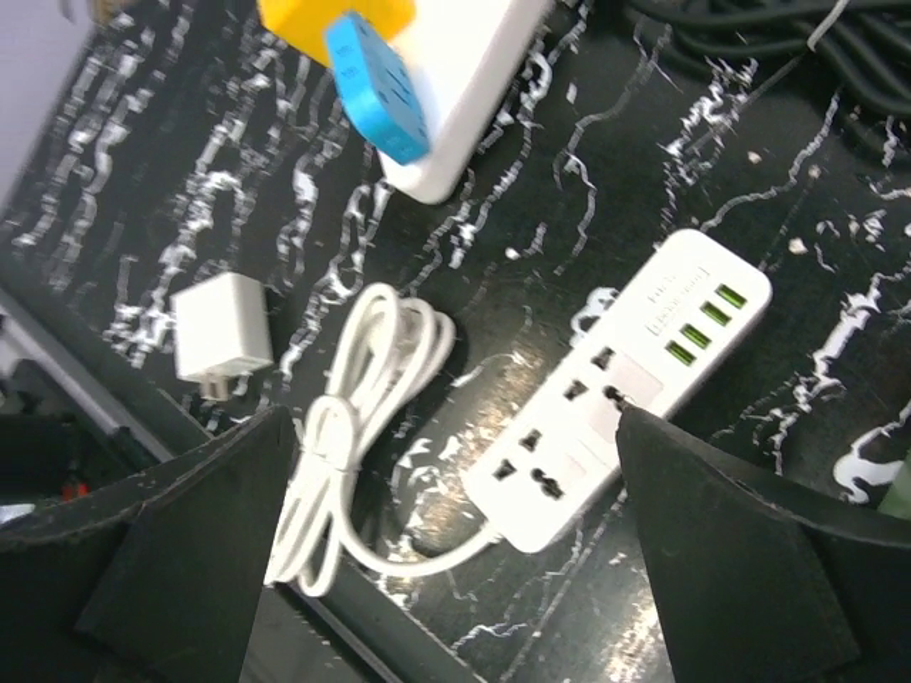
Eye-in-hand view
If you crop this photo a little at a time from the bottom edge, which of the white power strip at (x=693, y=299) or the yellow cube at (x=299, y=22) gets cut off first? The white power strip
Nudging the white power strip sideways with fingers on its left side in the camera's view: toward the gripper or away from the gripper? Away from the gripper
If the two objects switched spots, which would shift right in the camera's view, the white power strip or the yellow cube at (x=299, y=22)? The yellow cube
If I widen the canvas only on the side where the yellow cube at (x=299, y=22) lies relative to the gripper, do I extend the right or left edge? Left
